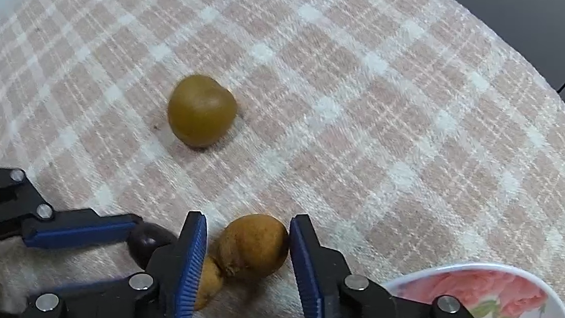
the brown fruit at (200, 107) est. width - 3.1cm
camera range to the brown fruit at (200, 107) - 13.4cm
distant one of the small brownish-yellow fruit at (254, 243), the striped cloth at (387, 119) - the striped cloth
